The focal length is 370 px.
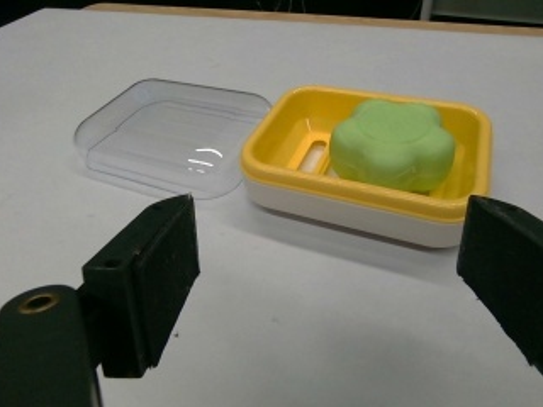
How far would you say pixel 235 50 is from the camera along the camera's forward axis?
1.271ft

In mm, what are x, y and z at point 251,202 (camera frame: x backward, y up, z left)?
(-228, 0, 11)

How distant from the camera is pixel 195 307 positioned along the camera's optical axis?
182mm

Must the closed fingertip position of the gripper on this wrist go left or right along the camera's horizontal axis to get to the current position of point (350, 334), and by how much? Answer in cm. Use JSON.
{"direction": "right", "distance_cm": 1.9}

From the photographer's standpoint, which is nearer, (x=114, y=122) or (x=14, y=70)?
(x=114, y=122)

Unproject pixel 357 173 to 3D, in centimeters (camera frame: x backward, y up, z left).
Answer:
(-19.0, 1.5, -4.5)

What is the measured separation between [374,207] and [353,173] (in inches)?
1.06

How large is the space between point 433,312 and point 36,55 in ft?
1.577

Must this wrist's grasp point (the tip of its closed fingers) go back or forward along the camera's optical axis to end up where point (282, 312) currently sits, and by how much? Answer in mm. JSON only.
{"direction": "forward", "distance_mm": 62}

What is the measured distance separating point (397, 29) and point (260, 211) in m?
0.286

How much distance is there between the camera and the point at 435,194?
19.6cm

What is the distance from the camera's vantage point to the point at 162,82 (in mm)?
306

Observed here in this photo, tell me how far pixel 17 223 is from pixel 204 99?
6.40 inches

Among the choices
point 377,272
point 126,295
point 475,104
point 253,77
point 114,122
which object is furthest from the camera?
point 253,77

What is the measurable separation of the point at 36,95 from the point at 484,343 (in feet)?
1.342

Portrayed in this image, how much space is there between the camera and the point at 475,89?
0.938 ft

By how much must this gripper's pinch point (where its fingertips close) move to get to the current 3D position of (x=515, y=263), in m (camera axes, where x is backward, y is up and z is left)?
(0.038, -0.006, -0.034)

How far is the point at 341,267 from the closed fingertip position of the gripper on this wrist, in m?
0.082

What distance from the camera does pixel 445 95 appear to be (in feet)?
0.933

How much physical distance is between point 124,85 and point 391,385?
33.7 cm

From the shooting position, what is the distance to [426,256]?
18.4cm

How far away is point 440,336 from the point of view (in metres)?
0.156

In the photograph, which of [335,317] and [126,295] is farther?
[335,317]

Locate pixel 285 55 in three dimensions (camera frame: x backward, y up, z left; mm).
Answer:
(-365, 147, -15)

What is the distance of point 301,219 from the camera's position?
213 mm

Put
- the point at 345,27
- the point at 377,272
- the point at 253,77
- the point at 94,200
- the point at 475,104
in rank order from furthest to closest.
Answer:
the point at 345,27
the point at 253,77
the point at 475,104
the point at 94,200
the point at 377,272

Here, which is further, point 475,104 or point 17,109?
point 17,109
